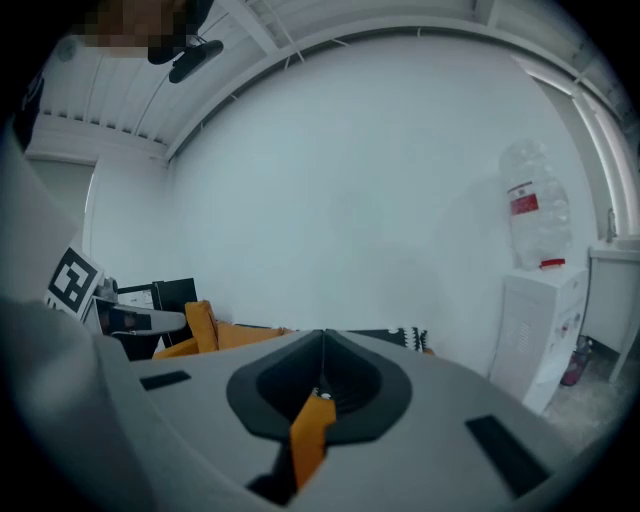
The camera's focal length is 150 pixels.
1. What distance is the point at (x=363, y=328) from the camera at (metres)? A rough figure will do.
about 0.65 metres
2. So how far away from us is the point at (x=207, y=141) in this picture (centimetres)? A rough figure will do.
about 109 centimetres
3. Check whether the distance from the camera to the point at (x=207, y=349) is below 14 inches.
no
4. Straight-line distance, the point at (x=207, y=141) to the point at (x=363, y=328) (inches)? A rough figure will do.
about 81 inches
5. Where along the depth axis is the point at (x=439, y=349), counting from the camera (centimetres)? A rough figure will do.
about 53 centimetres
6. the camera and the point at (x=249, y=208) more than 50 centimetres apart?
yes
